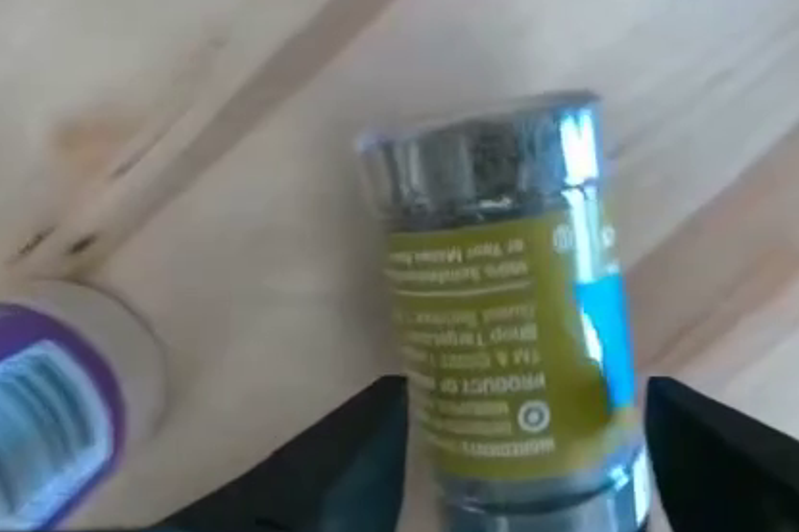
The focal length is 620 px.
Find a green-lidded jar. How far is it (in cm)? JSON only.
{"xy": [484, 177], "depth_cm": 8.8}
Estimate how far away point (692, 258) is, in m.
0.13
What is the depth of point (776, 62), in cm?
11.7
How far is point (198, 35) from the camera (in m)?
0.11
